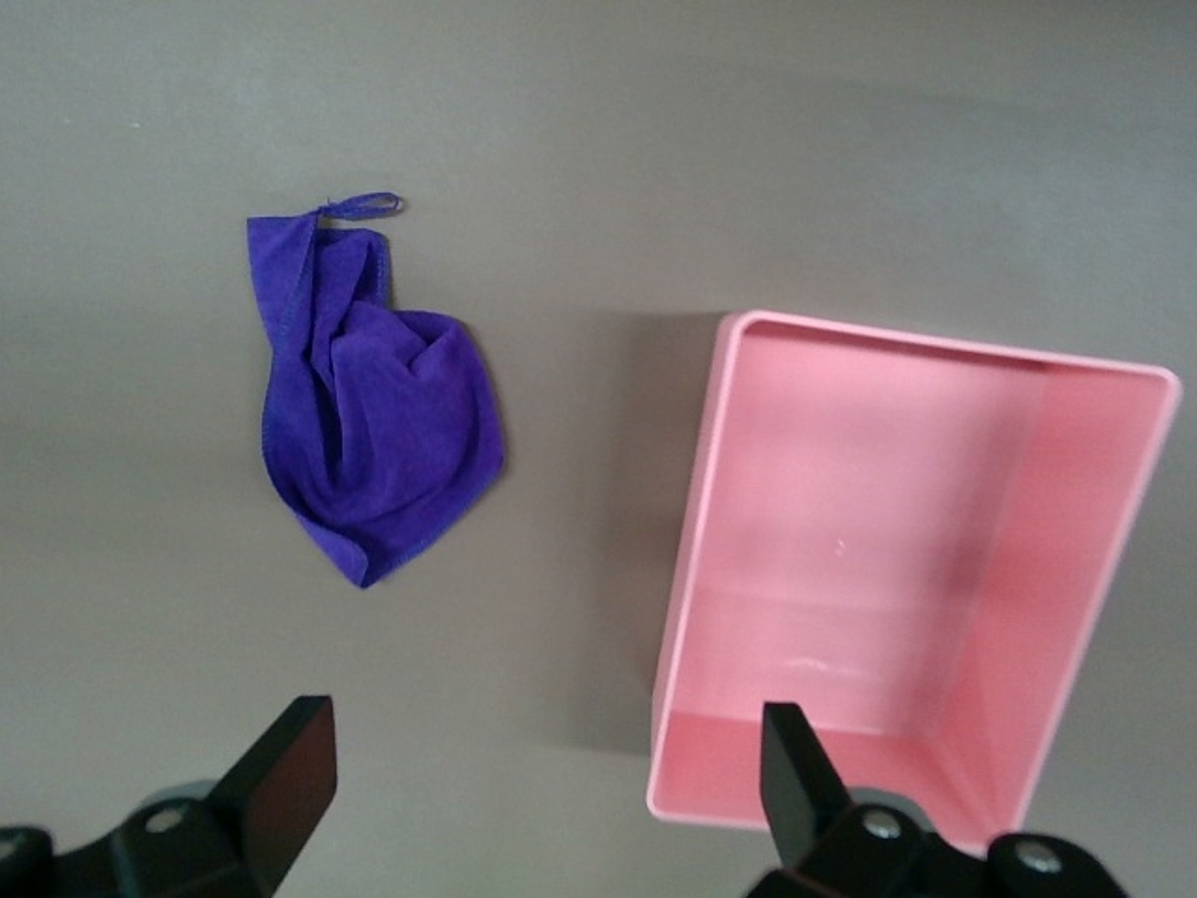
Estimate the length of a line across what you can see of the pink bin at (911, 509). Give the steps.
Real size ~ 31.1 cm
Opposite edges: (873, 787), (952, 341)
Size in pixels = sqrt((952 - 873)**2 + (787 - 341)**2) = 453 px
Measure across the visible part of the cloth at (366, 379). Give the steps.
Real size ~ 23.5 cm
Opposite edges: (323, 206), (411, 556)
Size in pixels = sqrt((411 - 323)**2 + (556 - 206)**2) = 361 px
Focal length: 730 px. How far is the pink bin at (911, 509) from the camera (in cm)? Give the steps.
Depth = focal length * real size / size in pixels = 730 * 31.1 / 453 = 50.1 cm
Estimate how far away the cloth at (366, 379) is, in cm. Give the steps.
Depth = focal length * real size / size in pixels = 730 * 23.5 / 361 = 47.5 cm
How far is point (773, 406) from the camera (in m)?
0.48
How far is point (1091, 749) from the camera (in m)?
0.56
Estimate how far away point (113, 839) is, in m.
0.10
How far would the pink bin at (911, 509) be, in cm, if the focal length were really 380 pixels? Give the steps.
Depth = focal length * real size / size in pixels = 380 * 31.1 / 453 = 26.1 cm
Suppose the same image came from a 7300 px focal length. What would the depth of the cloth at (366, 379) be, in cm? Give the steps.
Depth = focal length * real size / size in pixels = 7300 * 23.5 / 361 = 475.2 cm
